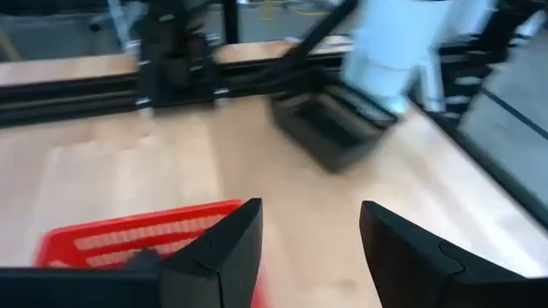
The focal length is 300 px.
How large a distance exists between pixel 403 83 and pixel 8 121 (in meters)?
0.508

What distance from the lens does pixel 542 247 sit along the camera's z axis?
0.295 meters

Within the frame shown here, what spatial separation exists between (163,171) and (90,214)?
0.082m

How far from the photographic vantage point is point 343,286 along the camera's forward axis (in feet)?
0.850

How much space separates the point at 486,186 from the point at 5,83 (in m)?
0.659

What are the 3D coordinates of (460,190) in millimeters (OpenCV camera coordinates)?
(223, 44, 347)

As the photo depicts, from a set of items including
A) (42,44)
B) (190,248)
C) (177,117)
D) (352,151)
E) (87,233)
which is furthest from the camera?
(42,44)

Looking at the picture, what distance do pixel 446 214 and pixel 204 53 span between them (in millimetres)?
361

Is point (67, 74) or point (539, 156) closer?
point (67, 74)

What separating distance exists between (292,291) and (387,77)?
0.959 feet

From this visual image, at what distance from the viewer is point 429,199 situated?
335 millimetres

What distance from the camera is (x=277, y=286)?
0.840 feet

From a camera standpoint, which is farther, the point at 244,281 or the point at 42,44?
the point at 42,44

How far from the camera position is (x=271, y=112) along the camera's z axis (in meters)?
0.413

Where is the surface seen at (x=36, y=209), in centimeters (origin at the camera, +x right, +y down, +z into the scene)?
(-23.6, 5.5, 29.8)

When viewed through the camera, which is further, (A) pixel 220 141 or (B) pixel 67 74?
(B) pixel 67 74

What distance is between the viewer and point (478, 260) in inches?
2.46

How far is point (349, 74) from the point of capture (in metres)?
0.398

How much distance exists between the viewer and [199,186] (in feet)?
1.081

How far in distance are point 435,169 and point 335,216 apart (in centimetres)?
15.8

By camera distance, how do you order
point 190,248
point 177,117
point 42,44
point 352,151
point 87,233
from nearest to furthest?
1. point 190,248
2. point 87,233
3. point 352,151
4. point 177,117
5. point 42,44

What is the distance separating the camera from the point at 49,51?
6.740 ft

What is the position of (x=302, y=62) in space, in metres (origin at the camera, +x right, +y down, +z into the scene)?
(0.043, -0.136, 0.445)
